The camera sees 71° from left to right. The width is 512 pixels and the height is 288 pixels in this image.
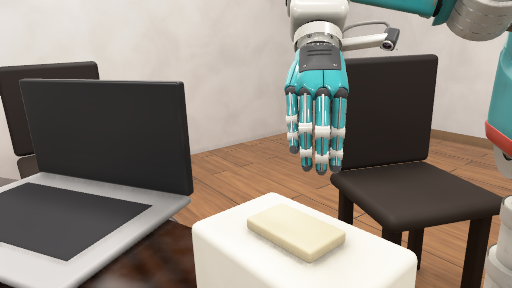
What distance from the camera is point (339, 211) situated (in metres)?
1.468

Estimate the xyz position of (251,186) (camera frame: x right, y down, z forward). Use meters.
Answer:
(-0.033, 0.314, 2.627)

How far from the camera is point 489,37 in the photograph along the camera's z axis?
1.604 feet

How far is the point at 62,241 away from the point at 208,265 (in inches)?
11.13

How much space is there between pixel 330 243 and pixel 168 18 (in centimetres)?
305.9

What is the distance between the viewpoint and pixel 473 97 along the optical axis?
3.291 m

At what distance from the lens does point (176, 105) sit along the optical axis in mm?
591

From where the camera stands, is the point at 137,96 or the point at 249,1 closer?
the point at 137,96

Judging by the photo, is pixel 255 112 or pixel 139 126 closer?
pixel 139 126

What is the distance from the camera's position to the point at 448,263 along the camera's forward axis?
5.482 ft

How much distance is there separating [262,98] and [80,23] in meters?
1.835

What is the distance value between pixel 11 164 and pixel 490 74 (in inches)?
155.37

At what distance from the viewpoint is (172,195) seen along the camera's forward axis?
647 mm

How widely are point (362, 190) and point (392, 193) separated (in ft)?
0.329

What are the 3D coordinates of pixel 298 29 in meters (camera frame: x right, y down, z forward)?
(0.038, -0.103, 0.320)

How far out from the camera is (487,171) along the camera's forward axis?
2.743 m

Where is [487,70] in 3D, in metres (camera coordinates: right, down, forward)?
(2.052, -0.652, 3.155)

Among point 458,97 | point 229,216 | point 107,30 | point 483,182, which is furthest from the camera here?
point 458,97

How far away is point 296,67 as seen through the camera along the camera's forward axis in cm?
30.3

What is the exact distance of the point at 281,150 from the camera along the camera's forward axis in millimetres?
3442

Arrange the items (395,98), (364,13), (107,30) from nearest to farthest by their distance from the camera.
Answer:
(395,98) < (107,30) < (364,13)

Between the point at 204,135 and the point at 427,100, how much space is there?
7.684 feet
